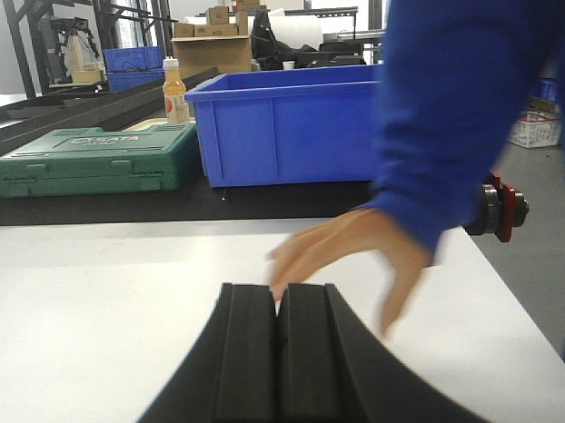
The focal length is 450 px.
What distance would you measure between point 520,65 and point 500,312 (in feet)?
0.873

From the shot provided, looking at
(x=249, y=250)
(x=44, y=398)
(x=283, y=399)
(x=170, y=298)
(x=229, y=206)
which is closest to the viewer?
(x=283, y=399)

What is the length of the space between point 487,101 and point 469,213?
0.319ft

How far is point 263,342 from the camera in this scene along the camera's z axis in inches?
3.63

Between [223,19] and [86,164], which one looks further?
[223,19]

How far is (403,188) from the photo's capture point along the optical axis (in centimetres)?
38.5

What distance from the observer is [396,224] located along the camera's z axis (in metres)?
0.375

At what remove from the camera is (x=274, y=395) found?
79 mm

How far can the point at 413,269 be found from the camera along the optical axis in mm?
371

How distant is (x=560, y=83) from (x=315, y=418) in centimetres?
37.5

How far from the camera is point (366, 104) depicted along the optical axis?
2.444ft

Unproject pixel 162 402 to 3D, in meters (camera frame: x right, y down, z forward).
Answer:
(-0.022, 0.034, 0.082)

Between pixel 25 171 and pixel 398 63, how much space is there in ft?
2.361

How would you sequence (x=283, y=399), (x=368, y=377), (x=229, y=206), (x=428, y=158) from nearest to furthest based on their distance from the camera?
1. (x=283, y=399)
2. (x=368, y=377)
3. (x=428, y=158)
4. (x=229, y=206)

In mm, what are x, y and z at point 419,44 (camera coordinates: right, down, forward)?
(112, -137, 368)

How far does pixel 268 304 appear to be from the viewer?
0.107 meters

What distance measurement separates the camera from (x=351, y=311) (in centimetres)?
11.8

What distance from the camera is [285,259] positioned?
0.379 meters

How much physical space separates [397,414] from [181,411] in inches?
1.74

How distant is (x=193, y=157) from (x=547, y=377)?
71.7cm

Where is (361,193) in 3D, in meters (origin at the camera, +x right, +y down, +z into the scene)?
(0.137, -0.031, 0.783)

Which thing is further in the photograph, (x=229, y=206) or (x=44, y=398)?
(x=229, y=206)

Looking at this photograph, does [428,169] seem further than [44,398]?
No
